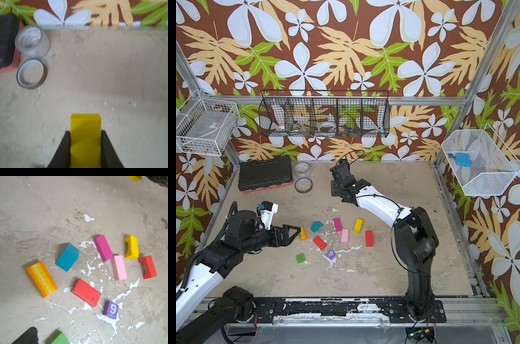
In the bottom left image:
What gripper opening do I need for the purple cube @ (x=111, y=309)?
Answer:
approx. 0.034 meters
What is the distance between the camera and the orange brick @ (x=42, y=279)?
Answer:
approx. 0.238 meters
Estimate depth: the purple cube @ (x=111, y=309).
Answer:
approx. 0.301 meters
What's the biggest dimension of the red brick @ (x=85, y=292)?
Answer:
approx. 0.062 meters
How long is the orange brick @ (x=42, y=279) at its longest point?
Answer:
approx. 0.058 meters
